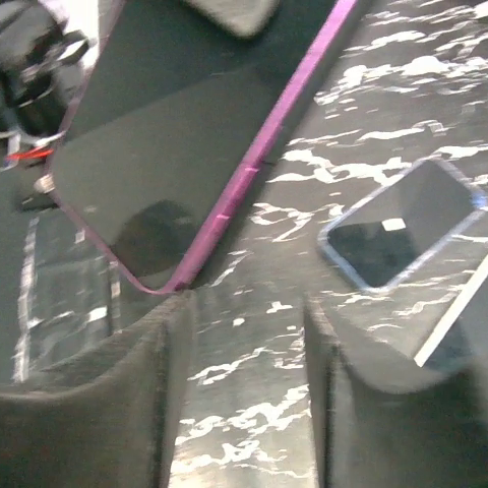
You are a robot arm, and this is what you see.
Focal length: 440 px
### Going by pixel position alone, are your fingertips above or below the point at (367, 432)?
In the 2D image, the fingertips are above the point at (367, 432).

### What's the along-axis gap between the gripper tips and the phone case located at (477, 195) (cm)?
The phone case located at (477, 195) is 20.8 cm ahead.

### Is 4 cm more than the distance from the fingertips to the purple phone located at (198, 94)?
No

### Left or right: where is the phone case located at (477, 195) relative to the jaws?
Right, I think.

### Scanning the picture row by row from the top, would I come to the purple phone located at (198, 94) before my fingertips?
Yes.

